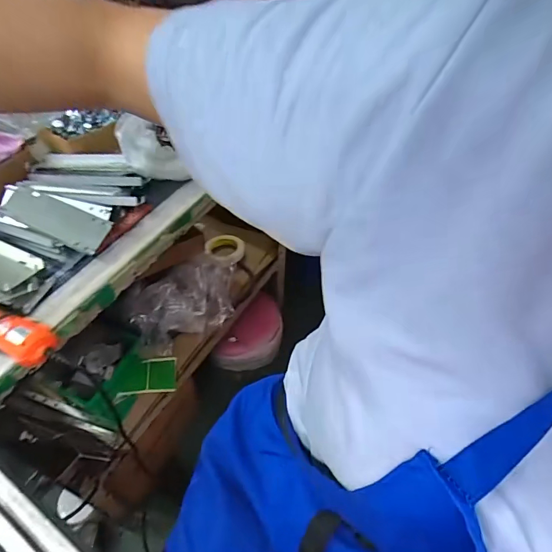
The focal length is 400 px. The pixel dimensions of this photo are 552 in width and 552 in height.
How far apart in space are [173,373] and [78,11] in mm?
771

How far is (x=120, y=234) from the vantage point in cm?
62.7

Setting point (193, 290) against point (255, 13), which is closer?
point (255, 13)

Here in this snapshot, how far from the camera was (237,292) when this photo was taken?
3.385 feet

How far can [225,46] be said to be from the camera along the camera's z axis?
0.650 ft

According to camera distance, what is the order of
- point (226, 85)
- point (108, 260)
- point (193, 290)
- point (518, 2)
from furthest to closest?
1. point (193, 290)
2. point (108, 260)
3. point (226, 85)
4. point (518, 2)

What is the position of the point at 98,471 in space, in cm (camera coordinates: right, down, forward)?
(-34.1, 37.4, 72.1)

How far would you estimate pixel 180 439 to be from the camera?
1232 mm

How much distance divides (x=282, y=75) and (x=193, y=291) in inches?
30.70

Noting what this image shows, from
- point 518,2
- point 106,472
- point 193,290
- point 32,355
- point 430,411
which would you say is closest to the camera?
point 518,2

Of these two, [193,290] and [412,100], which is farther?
[193,290]

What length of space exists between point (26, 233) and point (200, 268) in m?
0.457

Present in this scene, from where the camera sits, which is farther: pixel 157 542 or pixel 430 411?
pixel 157 542

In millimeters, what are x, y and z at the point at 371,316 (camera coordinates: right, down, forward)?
(41, 18, 182)

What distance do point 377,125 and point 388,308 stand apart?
0.073m

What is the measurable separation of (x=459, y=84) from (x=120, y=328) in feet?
2.720

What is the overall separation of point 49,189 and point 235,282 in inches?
19.73

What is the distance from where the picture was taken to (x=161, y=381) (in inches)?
35.20

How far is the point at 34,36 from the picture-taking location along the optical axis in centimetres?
24.5

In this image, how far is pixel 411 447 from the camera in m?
0.195

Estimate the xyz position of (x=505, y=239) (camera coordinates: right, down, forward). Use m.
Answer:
(0.076, -0.012, 0.144)

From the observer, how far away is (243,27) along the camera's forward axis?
0.192 meters

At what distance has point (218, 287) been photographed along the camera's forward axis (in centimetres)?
100.1
